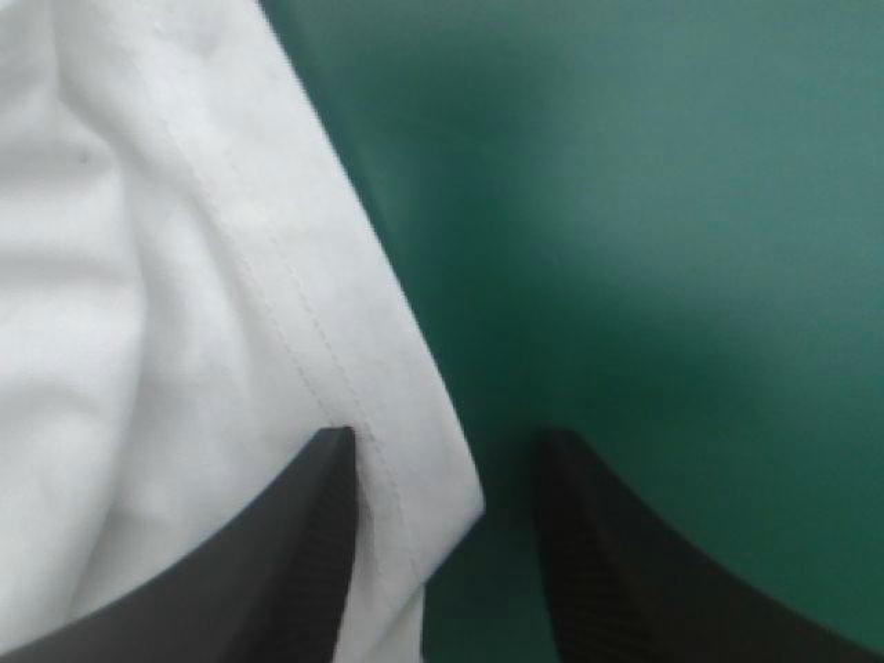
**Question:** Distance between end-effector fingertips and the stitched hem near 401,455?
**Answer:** I'd put it at 0.011 metres.

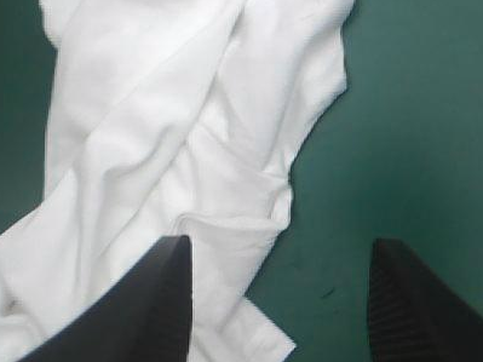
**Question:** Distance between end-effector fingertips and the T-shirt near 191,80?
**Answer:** I'd put it at 0.207 metres.

